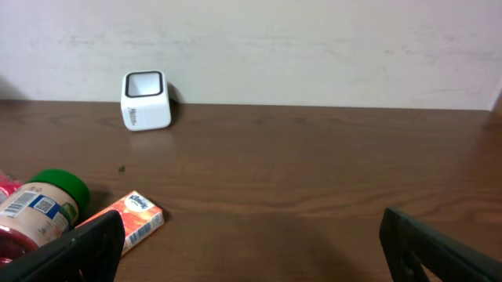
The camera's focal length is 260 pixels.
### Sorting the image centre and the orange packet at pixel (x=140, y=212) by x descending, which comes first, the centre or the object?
the centre

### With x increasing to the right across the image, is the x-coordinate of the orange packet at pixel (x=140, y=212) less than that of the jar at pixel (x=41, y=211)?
no

